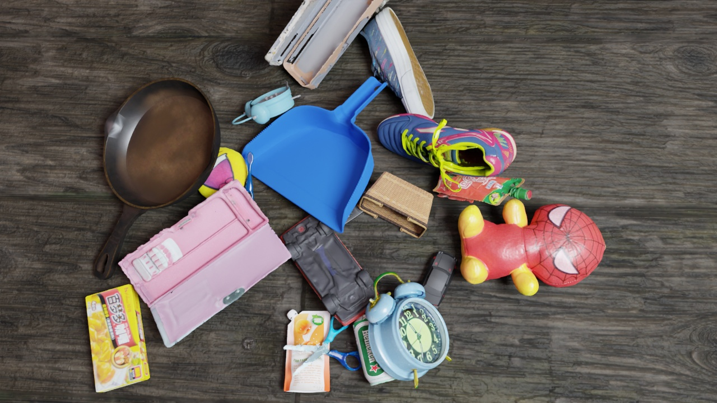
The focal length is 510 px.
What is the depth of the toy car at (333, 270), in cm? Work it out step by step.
Opposite edges: (297, 222), (363, 312)
True span ≈ 17.6 cm
Span in the image = √((363 − 297)² + (312 − 222)²) = 112 px
Distance from the camera = focal length × true span ÷ span in the image = 510 × 17.6 ÷ 112 = 80.1 cm
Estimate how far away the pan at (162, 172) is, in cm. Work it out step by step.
Opposite edges: (219, 137), (93, 265)
True span ≈ 30.3 cm
Span in the image = √((219 − 93)² + (265 − 137)²) = 180 px
Distance from the camera = focal length × true span ÷ span in the image = 510 × 30.3 ÷ 180 = 85.8 cm
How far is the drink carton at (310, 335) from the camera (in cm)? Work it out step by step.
Opposite edges: (307, 310), (306, 392)
True span ≈ 12.6 cm
Span in the image = √((307 − 306)² + (392 − 310)²) = 82 px
Distance from the camera = focal length × true span ÷ span in the image = 510 × 12.6 ÷ 82 = 78.4 cm
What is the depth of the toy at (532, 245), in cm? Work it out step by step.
Opposite edges: (461, 247), (605, 247)
True span ≈ 22.1 cm
Span in the image = 605 − 461 = 144 px
Distance from the camera = focal length × true span ÷ span in the image = 510 × 22.1 ÷ 144 = 78.3 cm
